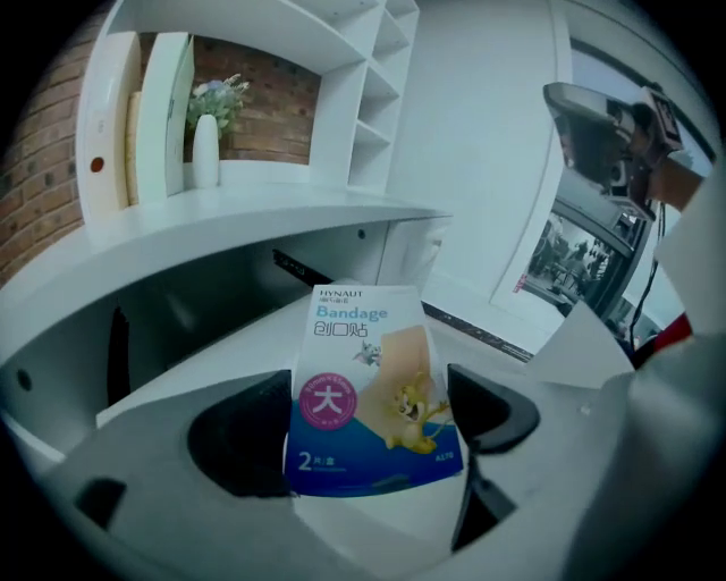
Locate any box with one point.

(369, 390)

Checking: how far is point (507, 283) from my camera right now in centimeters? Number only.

87.8

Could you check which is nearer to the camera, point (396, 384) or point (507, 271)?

point (396, 384)

